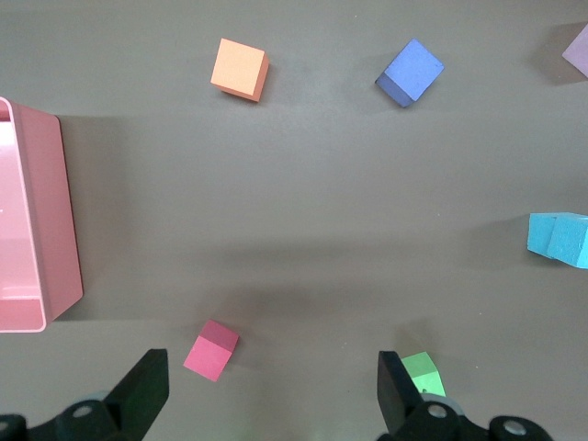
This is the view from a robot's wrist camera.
Tool tip moves 70 cm along its heading. Still short of the block @ (242, 64) afterwards?
Answer: no
Horizontally speaking, is the block @ (242, 64) right of the tool tip?
Answer: no
Does the hand have to go higher or lower in its camera image to point at the block @ (242, 64)?
Answer: up
